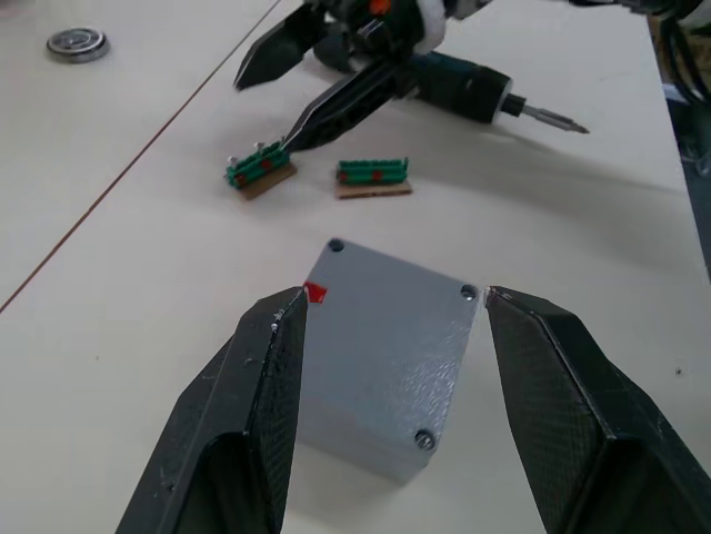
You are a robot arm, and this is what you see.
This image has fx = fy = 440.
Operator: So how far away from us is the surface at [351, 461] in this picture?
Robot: About 7.8 in.
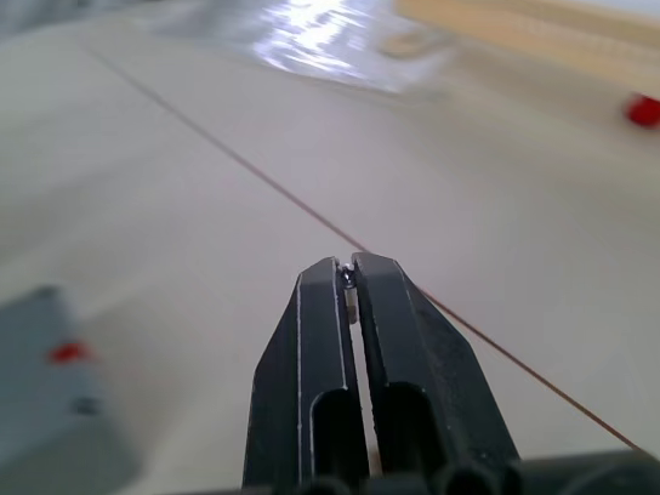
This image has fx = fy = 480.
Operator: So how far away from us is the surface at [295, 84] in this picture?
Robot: About 17.9 in.
